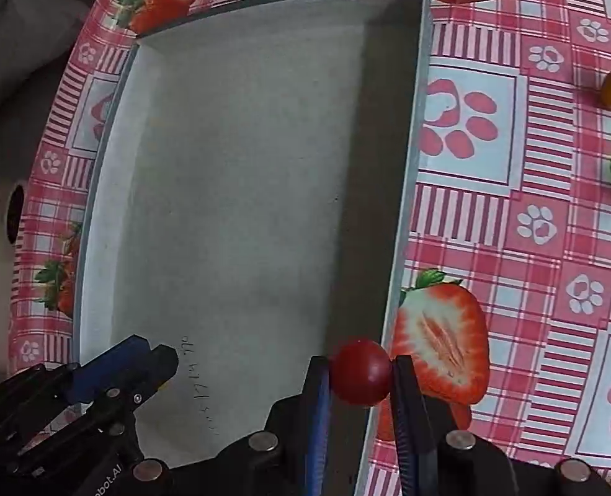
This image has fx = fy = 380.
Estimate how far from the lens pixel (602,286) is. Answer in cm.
13.7 cm
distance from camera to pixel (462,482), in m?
0.062 m
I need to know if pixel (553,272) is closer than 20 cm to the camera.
yes
